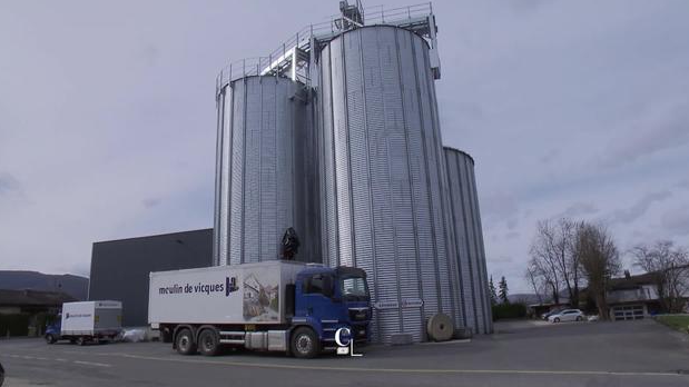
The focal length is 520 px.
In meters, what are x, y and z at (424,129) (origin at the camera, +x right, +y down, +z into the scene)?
(4.43, -3.53, 28.72)

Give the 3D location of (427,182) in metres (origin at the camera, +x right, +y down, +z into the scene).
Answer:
(4.46, -0.57, 27.75)

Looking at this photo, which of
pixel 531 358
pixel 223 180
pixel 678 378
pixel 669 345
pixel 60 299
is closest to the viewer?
pixel 678 378

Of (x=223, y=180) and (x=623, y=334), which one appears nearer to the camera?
(x=623, y=334)

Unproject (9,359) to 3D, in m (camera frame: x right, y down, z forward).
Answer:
(-14.57, 7.24, 22.72)

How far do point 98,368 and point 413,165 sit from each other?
17294 mm

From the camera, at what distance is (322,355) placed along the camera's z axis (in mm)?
20262

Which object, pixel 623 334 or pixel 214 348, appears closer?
pixel 214 348

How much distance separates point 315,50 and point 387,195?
1413cm

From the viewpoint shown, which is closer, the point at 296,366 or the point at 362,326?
the point at 296,366

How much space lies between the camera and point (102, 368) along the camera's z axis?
1732 cm

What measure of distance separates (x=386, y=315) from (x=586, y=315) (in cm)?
5086

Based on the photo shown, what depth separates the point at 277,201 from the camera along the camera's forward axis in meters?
32.5

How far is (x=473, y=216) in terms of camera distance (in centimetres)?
4070

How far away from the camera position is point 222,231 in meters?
33.5

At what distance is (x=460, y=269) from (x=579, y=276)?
39824mm

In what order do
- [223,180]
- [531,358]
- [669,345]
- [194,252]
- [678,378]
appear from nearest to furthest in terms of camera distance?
[678,378], [531,358], [669,345], [223,180], [194,252]

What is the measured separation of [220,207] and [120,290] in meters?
21.3

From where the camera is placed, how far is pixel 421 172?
27678 millimetres

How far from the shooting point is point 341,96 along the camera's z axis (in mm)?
29354

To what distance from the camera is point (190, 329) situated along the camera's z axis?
22.7m

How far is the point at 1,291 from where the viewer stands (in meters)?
65.2

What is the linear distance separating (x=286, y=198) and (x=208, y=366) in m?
16.8
